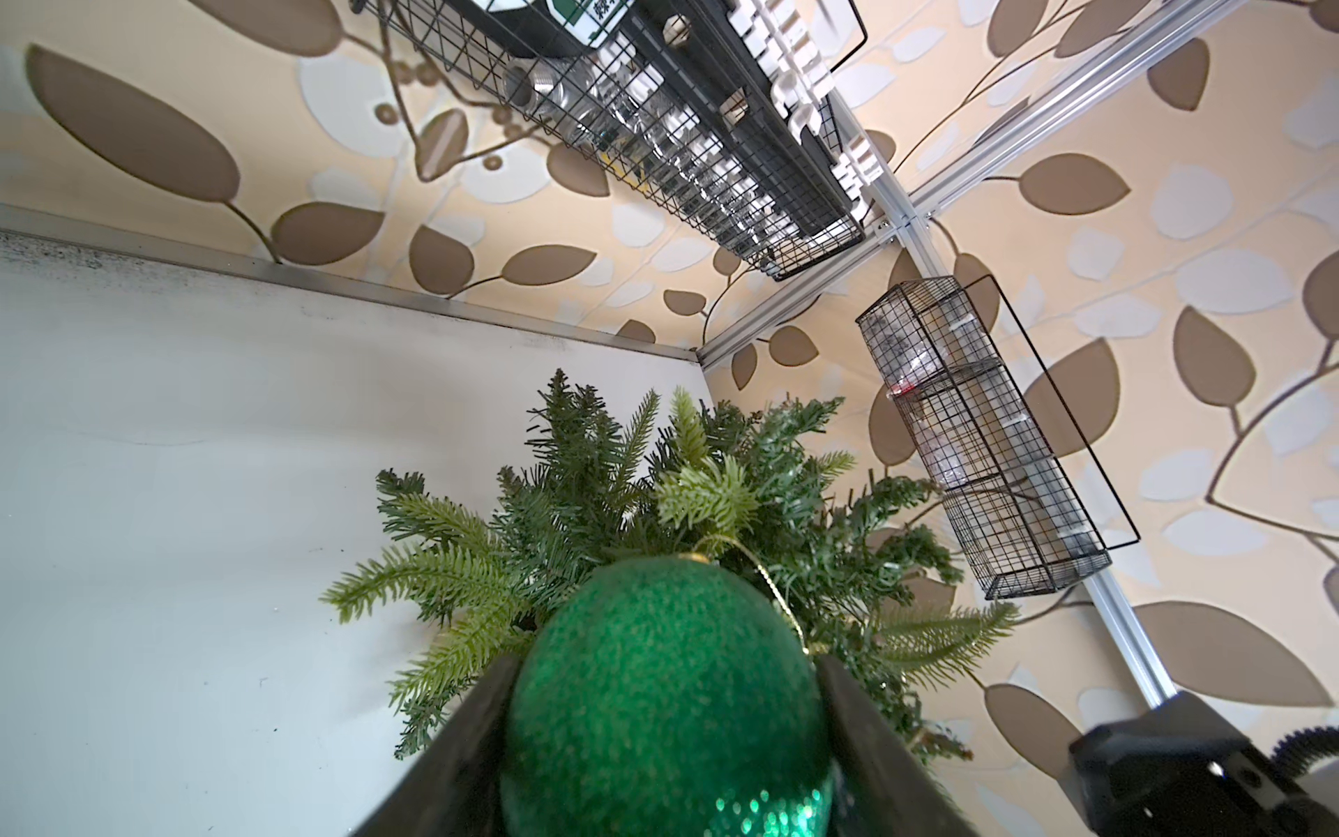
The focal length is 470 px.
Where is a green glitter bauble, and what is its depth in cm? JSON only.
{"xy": [667, 727], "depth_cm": 6.6}
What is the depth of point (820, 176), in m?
0.310
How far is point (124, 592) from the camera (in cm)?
28.9
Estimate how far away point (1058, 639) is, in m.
0.602
